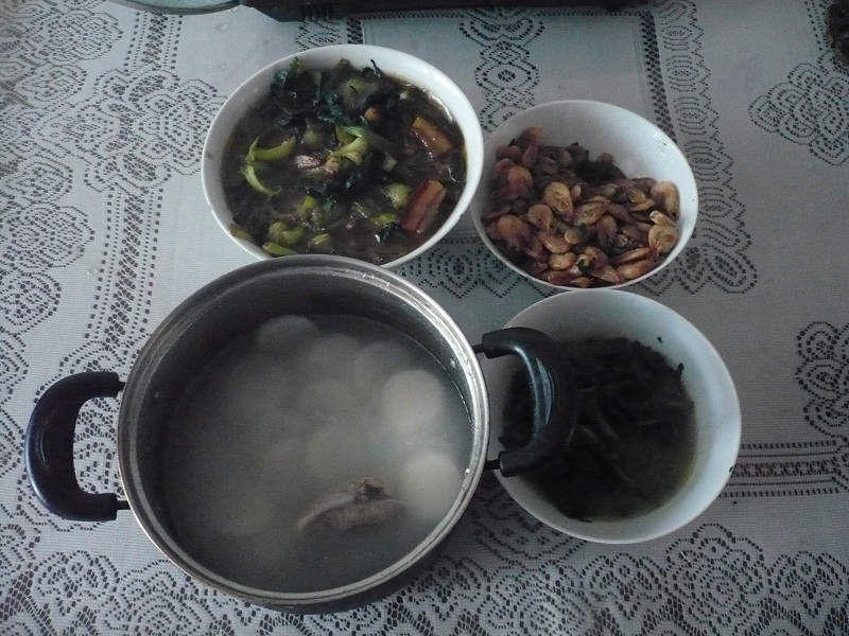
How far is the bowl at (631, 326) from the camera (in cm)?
59.1
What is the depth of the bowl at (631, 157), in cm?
66.8
